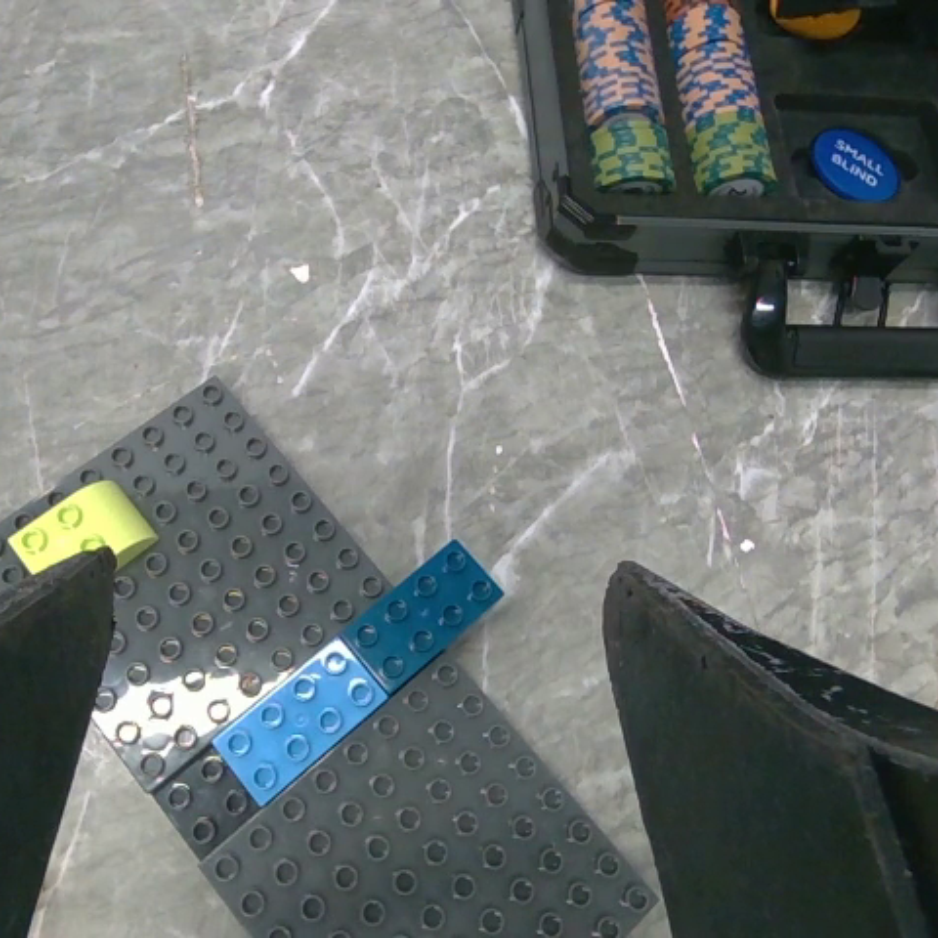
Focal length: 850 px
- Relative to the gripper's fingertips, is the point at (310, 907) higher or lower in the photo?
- lower
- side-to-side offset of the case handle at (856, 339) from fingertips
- 239 millimeters to the right
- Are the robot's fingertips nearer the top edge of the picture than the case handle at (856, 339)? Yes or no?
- no
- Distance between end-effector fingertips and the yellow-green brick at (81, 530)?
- roughly 220 millimeters
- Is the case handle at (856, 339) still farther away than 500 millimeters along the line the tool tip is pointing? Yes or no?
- no
